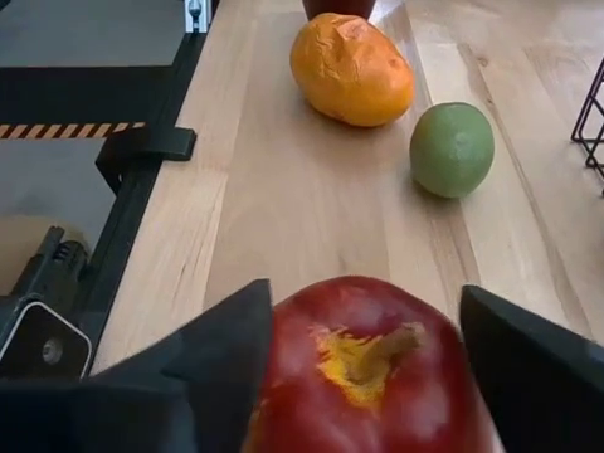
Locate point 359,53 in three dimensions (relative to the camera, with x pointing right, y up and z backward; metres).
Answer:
(0.035, 0.104, -0.245)

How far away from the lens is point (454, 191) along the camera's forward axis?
21.9cm

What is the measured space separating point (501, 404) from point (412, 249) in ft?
0.455

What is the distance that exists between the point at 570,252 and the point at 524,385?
0.570ft

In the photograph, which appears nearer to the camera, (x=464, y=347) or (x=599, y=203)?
(x=464, y=347)

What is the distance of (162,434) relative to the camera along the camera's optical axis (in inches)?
2.07

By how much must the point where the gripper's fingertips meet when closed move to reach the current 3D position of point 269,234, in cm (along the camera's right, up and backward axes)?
(-3.6, 1.5, -12.1)

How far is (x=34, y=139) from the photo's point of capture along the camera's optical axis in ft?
5.242

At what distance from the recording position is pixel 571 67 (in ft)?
1.068

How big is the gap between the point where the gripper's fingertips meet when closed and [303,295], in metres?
0.019

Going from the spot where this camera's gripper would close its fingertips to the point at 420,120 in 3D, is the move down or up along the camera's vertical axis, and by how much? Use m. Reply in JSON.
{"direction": "up", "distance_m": 0.080}

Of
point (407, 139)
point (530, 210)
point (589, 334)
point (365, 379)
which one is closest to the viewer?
point (365, 379)

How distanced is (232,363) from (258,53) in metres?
0.319

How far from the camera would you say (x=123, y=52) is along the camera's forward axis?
197.3 centimetres

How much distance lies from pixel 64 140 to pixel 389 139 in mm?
1636

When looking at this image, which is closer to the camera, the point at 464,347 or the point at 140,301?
the point at 464,347

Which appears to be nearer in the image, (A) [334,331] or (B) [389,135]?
(A) [334,331]

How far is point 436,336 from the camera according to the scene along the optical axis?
98mm

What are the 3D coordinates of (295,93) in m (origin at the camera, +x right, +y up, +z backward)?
(-0.005, 0.099, -0.308)

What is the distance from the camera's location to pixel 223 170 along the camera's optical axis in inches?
10.30

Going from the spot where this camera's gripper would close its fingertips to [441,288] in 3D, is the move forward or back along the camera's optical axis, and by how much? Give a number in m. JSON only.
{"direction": "forward", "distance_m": 0.095}

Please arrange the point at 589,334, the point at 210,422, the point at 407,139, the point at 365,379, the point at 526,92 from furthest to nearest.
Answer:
1. the point at 526,92
2. the point at 407,139
3. the point at 589,334
4. the point at 365,379
5. the point at 210,422

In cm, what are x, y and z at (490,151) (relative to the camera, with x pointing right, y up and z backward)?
(10.4, 4.2, -22.0)

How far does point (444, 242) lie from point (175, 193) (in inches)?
6.28

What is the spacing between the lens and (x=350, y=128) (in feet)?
0.923

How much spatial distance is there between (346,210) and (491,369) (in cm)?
15.6

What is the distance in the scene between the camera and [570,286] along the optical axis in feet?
0.656
